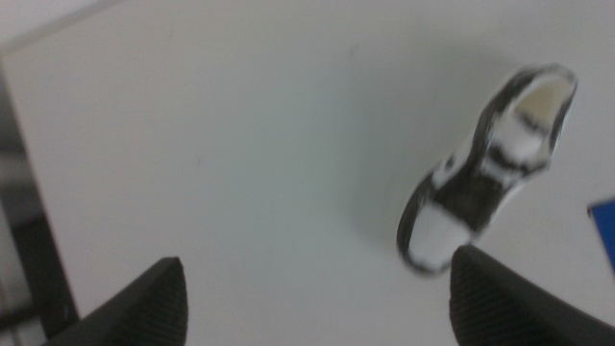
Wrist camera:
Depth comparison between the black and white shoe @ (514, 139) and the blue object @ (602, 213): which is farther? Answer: blue object
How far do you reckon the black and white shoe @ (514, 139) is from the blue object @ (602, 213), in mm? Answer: 112
